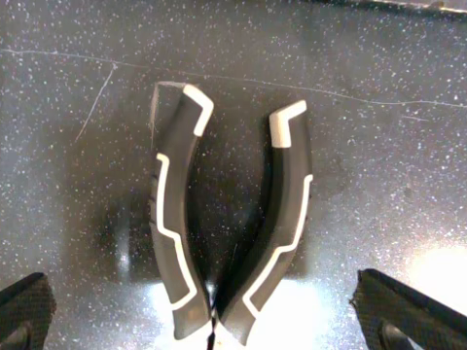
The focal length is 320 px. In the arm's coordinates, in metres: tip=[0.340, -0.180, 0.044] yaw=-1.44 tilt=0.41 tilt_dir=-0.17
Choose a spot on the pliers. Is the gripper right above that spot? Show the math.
Pliers: at (234, 312)
Spot straight below the gripper: (194, 274)
Error right in the image ≈ 0.015 m
Error up in the image ≈ -0.016 m
Image right, in the arm's axes = (cos(yaw), sin(yaw)) = (cos(-1.44), sin(-1.44)) = (0.130, -0.991)
Image up, in the arm's axes = (-sin(yaw), cos(yaw)) = (0.991, 0.130)
Move = error right × image right + error up × image up = 0.015 × (0.130, -0.991) + (-0.016) × (0.991, 0.130) = (-0.014, -0.017) m
Goal = tip + move = (0.340, -0.180) + (-0.014, -0.017) = (0.326, -0.197) m
Length of the move = √((-0.014)² + (-0.017)²) = 0.022 m
Lined up (within 0.02 m)? 0.022 ≥ 0.02, so no
